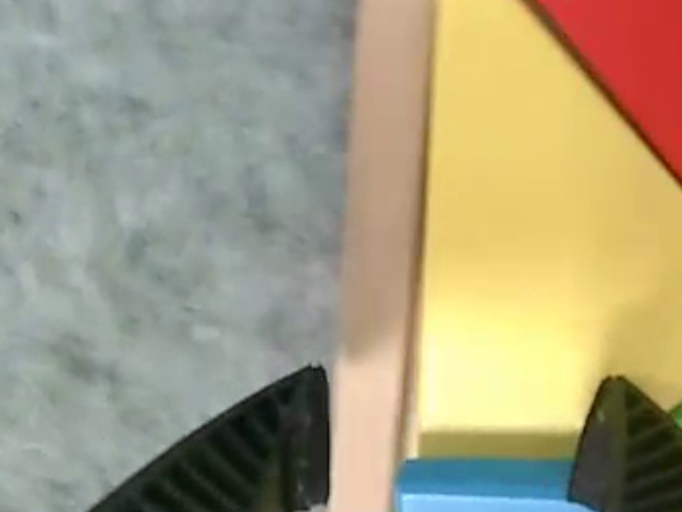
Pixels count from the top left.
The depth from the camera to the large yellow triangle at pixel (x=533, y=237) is 119 millimeters.
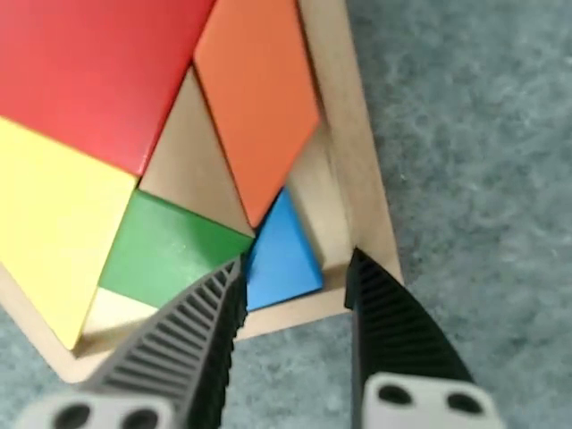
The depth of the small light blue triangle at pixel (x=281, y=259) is 121 millimeters.
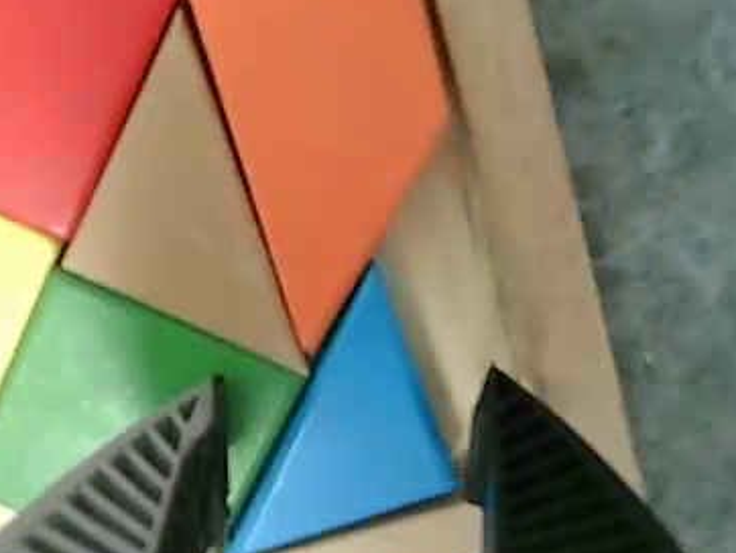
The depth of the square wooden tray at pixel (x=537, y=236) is 120 millimeters.
